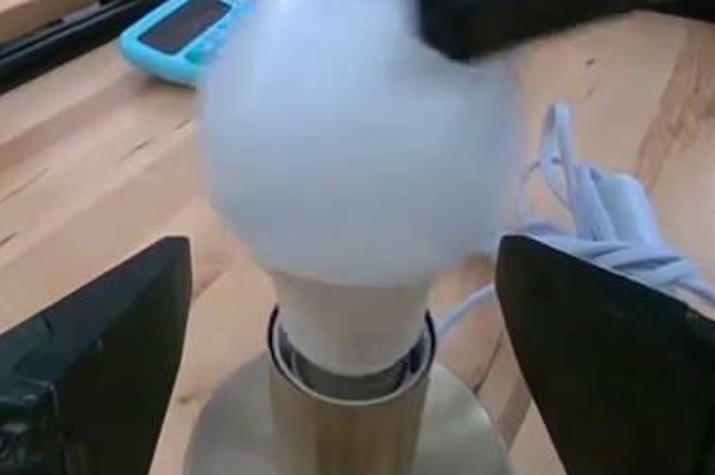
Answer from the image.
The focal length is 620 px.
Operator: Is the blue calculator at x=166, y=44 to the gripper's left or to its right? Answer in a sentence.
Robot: Relative to my fingers, the blue calculator at x=166, y=44 is on my left.
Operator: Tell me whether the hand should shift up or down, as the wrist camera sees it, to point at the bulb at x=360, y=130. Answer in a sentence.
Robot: From the wrist cam's viewpoint, getting the tool on the bulb at x=360, y=130 means going up.
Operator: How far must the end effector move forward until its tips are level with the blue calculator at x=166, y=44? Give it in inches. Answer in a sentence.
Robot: The approach depth from the fingertips to the blue calculator at x=166, y=44 is about 12.1 in.
